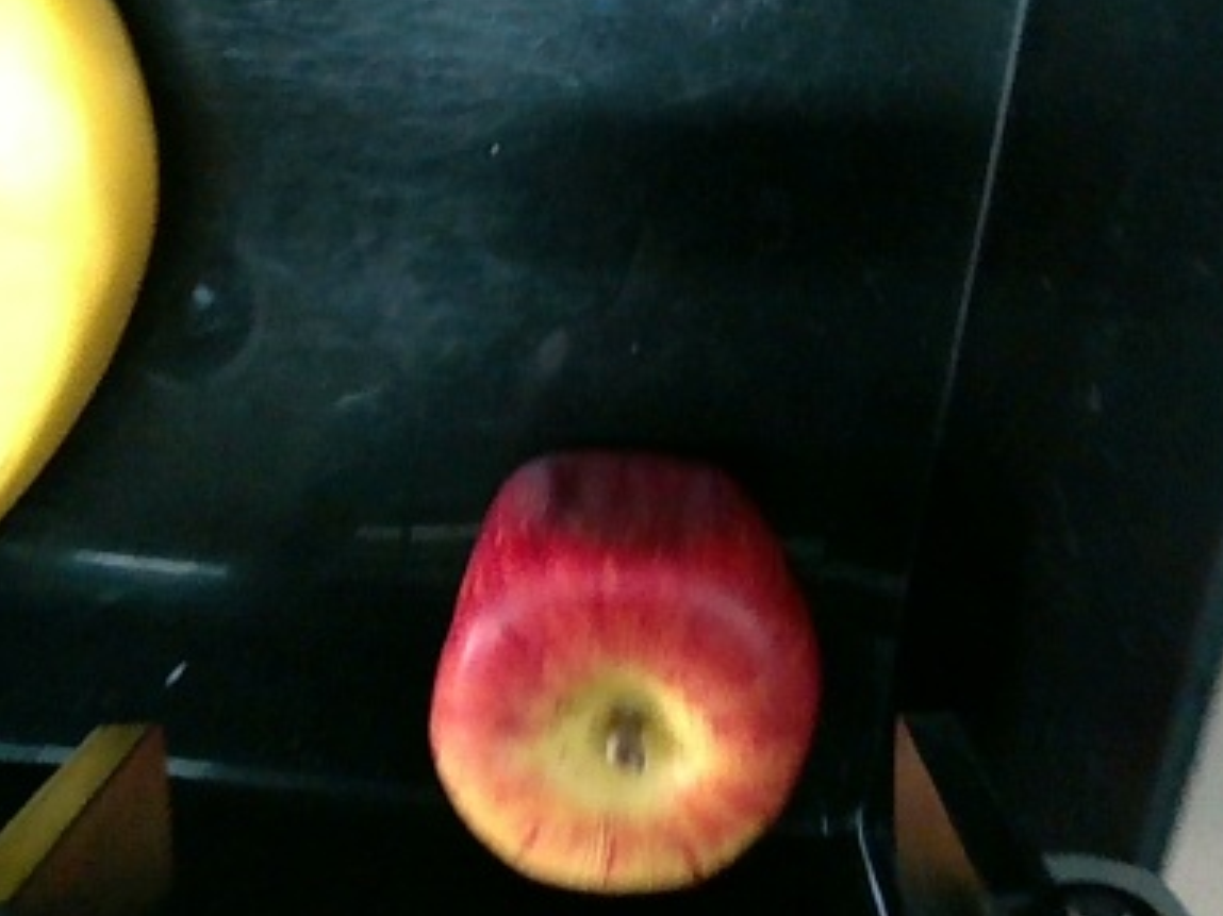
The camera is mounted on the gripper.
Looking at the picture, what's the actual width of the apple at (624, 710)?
61 mm
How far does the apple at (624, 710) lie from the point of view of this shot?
196 mm
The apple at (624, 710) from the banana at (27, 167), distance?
130 mm
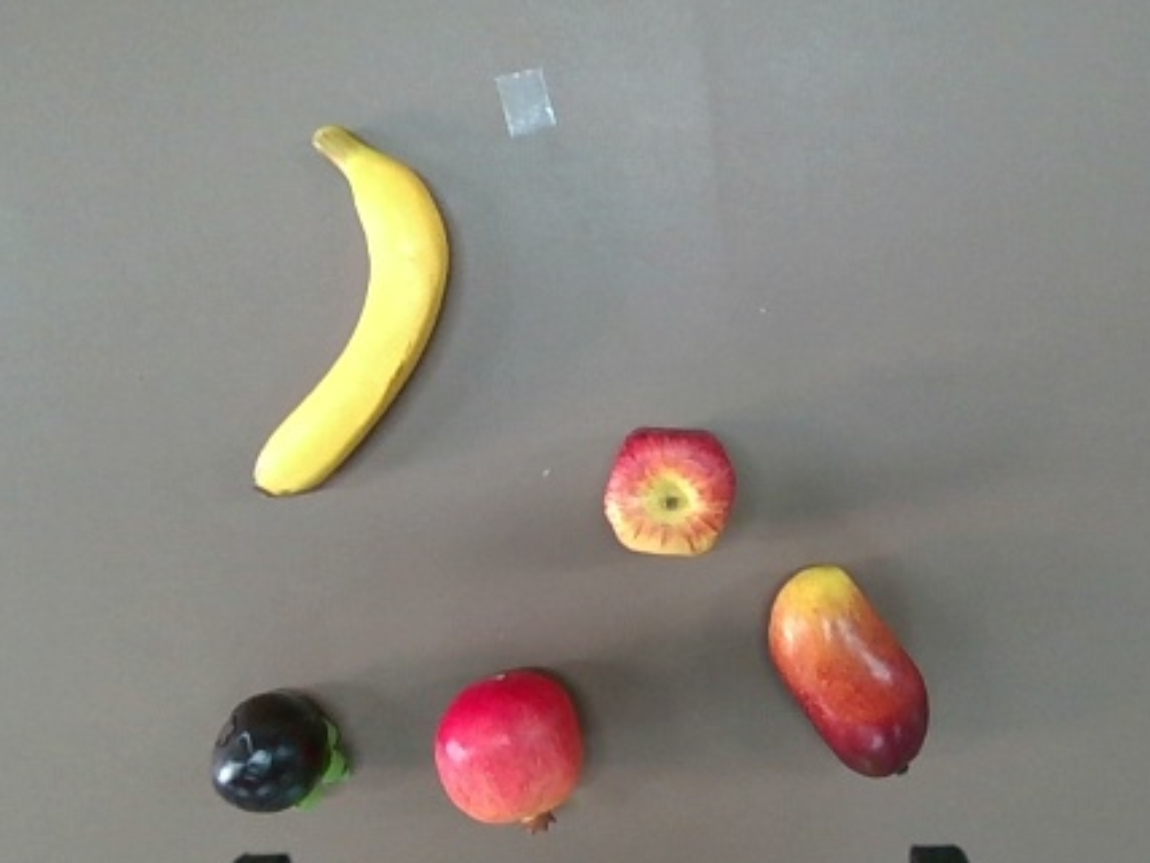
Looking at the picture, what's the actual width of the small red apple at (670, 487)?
63 mm
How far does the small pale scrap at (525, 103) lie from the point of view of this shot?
524 mm
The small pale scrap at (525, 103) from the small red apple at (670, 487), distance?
208 mm
